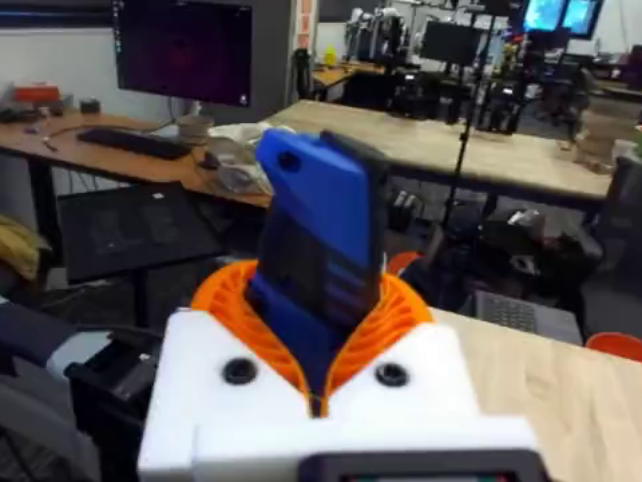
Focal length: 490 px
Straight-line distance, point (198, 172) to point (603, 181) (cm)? 162.9
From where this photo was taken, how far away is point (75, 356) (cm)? 39.9
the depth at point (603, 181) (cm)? 203.8
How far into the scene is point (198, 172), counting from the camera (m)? 1.485
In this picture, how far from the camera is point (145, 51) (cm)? 177.7
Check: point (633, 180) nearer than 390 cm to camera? Yes.
